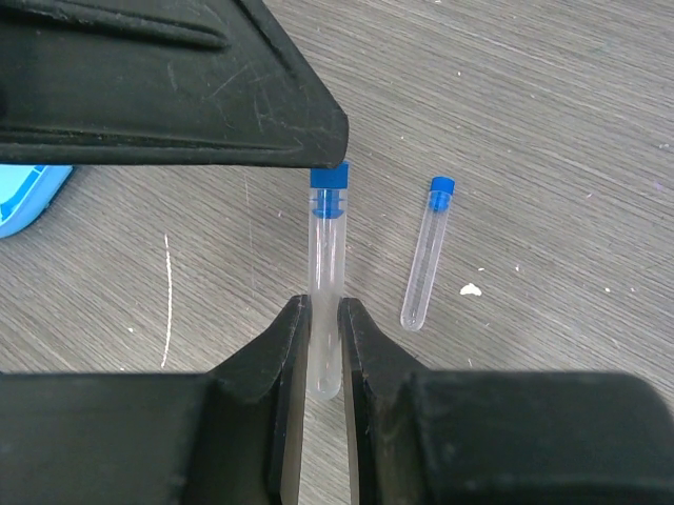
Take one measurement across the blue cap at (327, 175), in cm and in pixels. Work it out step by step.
True span ≈ 1.2 cm
Endpoints: (311, 175), (348, 175)
Apparent span = 348 - 311 = 37 px
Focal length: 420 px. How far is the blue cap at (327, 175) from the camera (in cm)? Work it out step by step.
Distance = focal length × true span / apparent span = 420 × 1.2 / 37 = 13.6 cm
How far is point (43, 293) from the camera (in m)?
0.261
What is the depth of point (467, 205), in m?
0.229
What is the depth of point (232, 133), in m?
0.087
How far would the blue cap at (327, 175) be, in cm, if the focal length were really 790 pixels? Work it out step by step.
Distance = focal length × true span / apparent span = 790 × 1.2 / 37 = 25.6 cm
